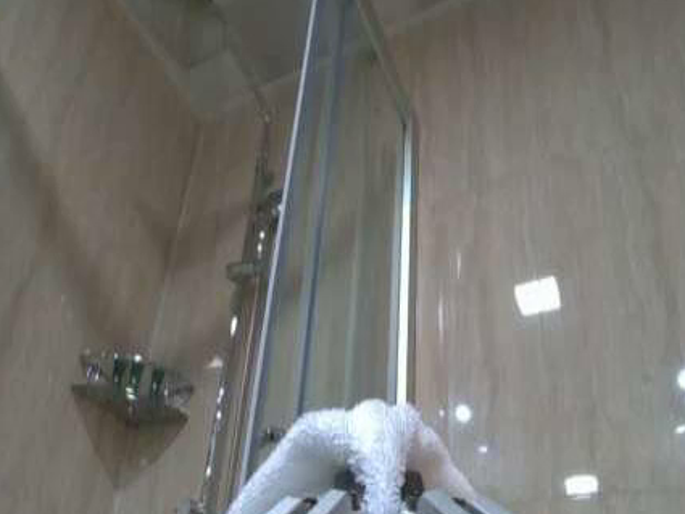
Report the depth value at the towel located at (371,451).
roughly 20.3 cm

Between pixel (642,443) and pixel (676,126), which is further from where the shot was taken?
pixel (676,126)

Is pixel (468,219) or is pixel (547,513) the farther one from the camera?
pixel (468,219)

